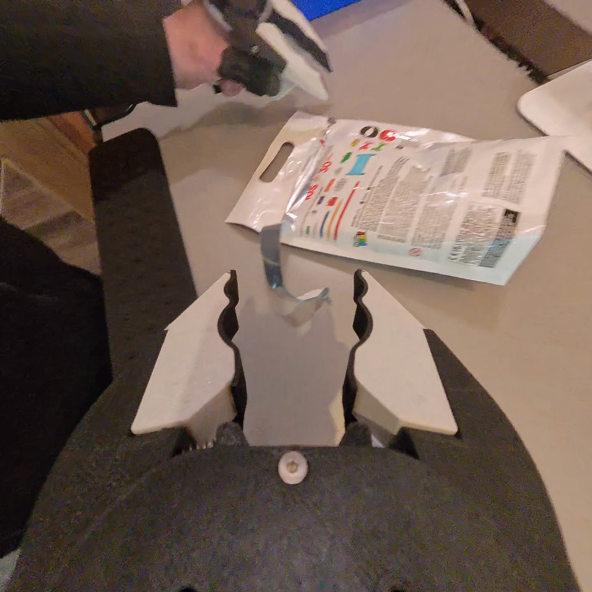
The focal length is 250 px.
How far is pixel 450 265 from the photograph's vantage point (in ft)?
0.740

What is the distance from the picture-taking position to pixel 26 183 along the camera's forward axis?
1714 mm

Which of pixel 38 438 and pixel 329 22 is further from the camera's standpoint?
pixel 329 22

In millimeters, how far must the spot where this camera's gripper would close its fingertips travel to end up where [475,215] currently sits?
164

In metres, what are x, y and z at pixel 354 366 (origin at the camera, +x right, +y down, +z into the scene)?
(0.018, 0.022, 0.076)

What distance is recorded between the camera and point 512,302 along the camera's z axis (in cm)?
24.5

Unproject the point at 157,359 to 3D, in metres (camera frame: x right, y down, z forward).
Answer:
(-0.043, 0.020, 0.077)

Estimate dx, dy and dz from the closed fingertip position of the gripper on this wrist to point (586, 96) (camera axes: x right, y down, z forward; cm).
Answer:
(35.6, -22.9, 15.2)

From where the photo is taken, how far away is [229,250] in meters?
0.302

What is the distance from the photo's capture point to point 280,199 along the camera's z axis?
31.0 centimetres

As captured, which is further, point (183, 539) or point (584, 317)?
point (584, 317)

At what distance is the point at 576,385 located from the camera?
217 millimetres

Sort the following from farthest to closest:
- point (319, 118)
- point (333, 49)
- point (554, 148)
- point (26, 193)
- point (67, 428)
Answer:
point (26, 193) > point (333, 49) > point (319, 118) > point (67, 428) > point (554, 148)

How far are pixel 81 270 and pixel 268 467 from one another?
0.367 m

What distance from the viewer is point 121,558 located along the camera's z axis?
39mm

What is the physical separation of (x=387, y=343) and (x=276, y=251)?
0.192 meters

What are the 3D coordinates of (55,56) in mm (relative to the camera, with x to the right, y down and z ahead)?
(-249, -249, 257)

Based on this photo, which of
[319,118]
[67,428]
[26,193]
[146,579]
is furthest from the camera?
[26,193]

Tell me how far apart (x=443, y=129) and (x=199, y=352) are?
1.312 ft

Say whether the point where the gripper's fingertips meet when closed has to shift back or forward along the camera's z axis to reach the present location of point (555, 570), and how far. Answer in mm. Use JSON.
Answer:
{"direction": "back", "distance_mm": 112}

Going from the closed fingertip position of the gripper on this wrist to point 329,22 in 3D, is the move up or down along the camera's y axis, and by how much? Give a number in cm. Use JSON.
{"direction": "up", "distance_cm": 44.3}

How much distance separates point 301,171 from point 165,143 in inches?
8.63

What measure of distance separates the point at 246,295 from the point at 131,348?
0.127 meters

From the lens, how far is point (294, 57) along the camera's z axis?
0.277 metres

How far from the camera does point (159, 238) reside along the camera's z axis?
0.294 m

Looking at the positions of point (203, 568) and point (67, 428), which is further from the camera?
point (67, 428)

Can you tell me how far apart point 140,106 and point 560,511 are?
2.279 feet
